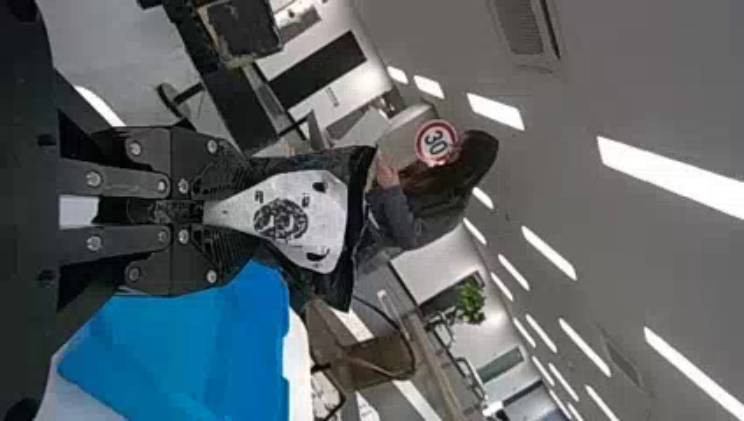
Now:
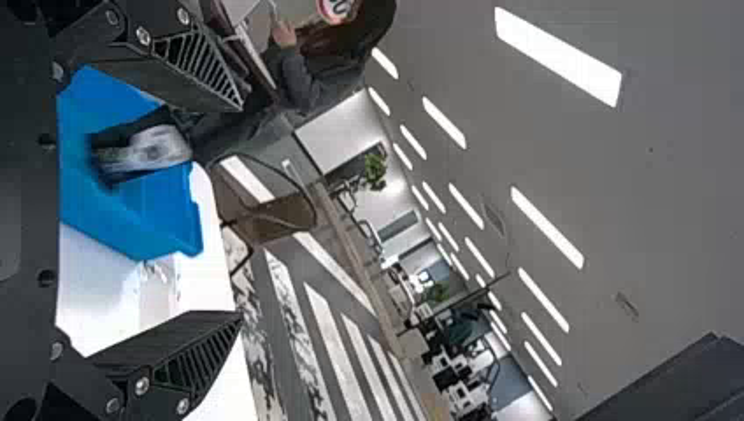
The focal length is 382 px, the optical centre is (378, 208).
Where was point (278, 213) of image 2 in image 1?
[374, 356]
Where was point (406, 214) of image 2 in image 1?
[509, 352]
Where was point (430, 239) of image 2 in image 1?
[540, 382]
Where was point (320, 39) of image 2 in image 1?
[423, 179]
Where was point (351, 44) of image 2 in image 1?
[456, 183]
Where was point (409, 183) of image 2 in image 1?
[510, 315]
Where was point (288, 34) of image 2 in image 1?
[391, 176]
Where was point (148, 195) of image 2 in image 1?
[236, 364]
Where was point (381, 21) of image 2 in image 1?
[484, 159]
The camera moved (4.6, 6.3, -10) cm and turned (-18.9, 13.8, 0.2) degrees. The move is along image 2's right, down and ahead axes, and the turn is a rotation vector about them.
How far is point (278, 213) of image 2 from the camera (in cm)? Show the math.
Same point in image 1: (374, 356)
Lens distortion: small
With the camera's turn undone = (374, 356) rotated by (18.9, -13.8, -0.2) degrees = (283, 225)
Parallax in y = 225 − 213 = 12 px
Pixels from centre = 225 − 208 = 17 px
Depth = (focal length × move down − pixels from centre × move ahead) / parallax = (382 × 6.3 − 17 × (-10)) / 12 = (2406.6 − (-170)) / 12 = 2576.6 / 12 = 214.7 cm
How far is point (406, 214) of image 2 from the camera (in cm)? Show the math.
Same point in image 1: (509, 352)
Lens distortion: small
With the camera's turn undone = (509, 352) rotated by (18.9, -13.8, -0.2) degrees = (407, 215)
Parallax in x = 407 − 406 = 1 px, too small to triangulate
Depth ≈ 838.6 cm
